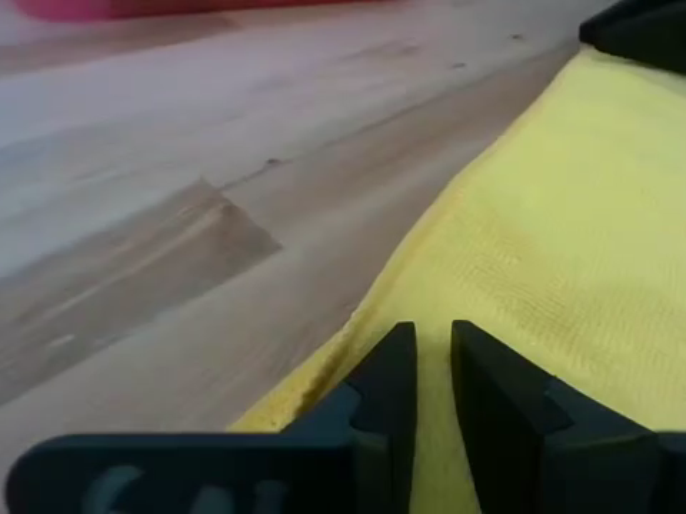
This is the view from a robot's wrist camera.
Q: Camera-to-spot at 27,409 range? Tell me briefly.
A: About 91 mm from the camera.
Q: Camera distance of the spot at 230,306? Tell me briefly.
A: 112 mm, roughly.
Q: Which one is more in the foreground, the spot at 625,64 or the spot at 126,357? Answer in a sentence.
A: That would be the spot at 126,357.
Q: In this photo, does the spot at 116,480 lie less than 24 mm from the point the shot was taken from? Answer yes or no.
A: no
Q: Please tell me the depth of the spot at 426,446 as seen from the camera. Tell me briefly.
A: Somewhere near 90 mm.
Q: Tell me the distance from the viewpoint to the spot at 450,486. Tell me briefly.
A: Around 87 mm.
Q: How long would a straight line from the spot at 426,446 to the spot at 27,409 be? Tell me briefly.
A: Around 76 mm.
